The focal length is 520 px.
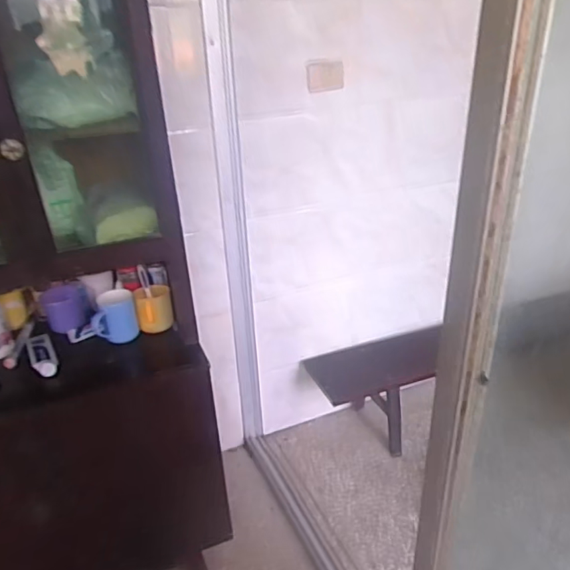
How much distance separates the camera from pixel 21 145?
3.286 feet

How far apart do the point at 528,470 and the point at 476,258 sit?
4.883ft

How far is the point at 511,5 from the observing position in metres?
0.553

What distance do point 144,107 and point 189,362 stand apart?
0.654 metres

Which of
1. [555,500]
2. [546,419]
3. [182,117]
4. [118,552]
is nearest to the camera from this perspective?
[118,552]

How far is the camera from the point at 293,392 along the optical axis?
206.3 cm

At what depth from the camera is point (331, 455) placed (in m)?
1.991

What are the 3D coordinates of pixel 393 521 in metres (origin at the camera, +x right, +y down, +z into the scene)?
(0.364, 0.799, 1.720)

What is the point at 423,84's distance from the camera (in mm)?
1780

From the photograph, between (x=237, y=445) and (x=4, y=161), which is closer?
(x=4, y=161)

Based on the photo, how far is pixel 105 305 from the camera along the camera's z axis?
4.015ft

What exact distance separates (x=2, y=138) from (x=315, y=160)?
3.354ft

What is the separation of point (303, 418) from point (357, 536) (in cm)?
56.2

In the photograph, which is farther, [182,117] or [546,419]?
[546,419]

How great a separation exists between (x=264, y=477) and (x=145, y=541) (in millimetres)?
574

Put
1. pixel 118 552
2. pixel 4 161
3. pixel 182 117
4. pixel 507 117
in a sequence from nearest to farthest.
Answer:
pixel 507 117 → pixel 4 161 → pixel 118 552 → pixel 182 117

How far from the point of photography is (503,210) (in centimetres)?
64.2

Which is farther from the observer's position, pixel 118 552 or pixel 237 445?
pixel 237 445

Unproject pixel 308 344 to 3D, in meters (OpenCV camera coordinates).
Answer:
(0.090, 0.236, 2.023)

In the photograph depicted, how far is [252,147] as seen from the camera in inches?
65.80

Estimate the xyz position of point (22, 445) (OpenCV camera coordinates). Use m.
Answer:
(-0.563, 0.346, 1.102)

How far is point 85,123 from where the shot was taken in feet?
3.722

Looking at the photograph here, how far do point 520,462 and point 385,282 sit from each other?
81.1 centimetres
